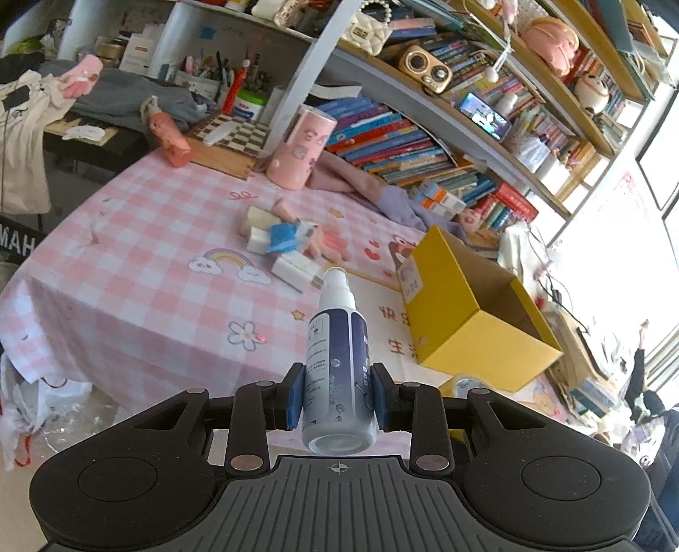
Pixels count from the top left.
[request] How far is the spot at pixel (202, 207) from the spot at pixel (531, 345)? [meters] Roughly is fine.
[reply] 0.52 meters
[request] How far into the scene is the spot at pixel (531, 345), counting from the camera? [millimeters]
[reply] 397 millimeters
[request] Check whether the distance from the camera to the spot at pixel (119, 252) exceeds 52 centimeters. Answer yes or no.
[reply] no
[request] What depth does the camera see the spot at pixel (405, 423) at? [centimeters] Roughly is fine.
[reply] 10 centimeters
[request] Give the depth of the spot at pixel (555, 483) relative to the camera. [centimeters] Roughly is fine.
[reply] 5 centimeters
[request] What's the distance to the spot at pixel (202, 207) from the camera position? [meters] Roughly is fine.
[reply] 0.42 meters
